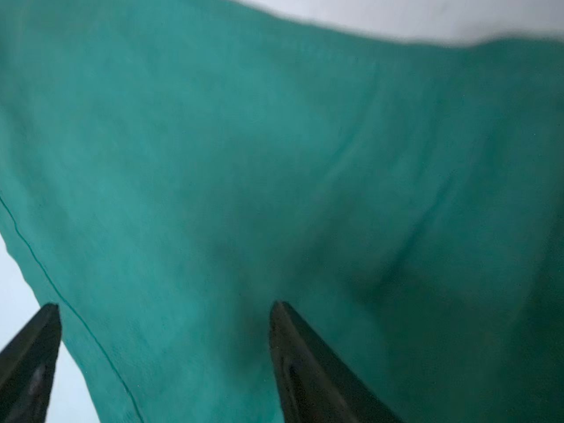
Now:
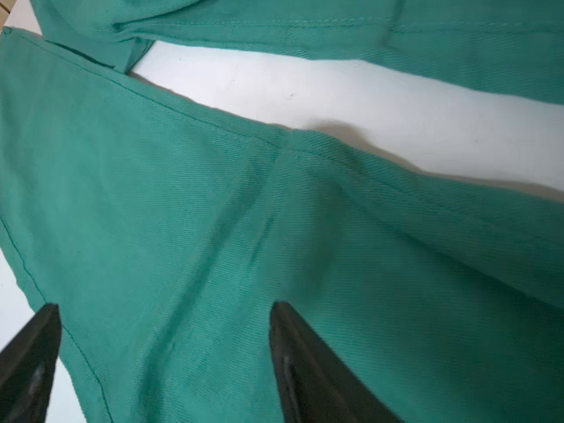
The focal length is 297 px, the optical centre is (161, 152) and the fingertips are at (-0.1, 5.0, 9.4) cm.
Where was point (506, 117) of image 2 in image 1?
out of view
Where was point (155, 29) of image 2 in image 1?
out of view
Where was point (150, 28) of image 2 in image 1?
out of view
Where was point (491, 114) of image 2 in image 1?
out of view
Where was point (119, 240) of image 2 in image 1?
[157, 202]
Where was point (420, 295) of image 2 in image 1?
out of view
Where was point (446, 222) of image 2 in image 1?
out of view
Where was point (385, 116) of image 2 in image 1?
out of view
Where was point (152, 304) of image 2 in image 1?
[211, 293]
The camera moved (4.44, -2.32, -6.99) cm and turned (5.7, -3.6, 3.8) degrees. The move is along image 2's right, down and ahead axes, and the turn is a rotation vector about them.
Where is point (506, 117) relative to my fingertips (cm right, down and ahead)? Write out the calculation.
In image 1: out of view, so can't triangulate
Depth ≈ 14.0 cm
Right of the camera ≈ 16.3 cm
Down from the camera ≈ -1.5 cm
Offset = (right, down, depth) - fingertips = (16.3, -1.5, 14.0) - (-0.1, 5.0, 9.4) = (16.4, -6.5, 4.6) cm
Is that point where the fingertips would close? no
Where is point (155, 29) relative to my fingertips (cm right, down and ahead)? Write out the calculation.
In image 1: out of view, so can't triangulate
Depth ≈ 27.4 cm
Right of the camera ≈ -0.6 cm
Down from the camera ≈ -10.6 cm
Offset = (right, down, depth) - fingertips = (-0.6, -10.6, 27.4) - (-0.1, 5.0, 9.4) = (-0.5, -15.6, 18.0) cm
Is that point where the fingertips would close? no
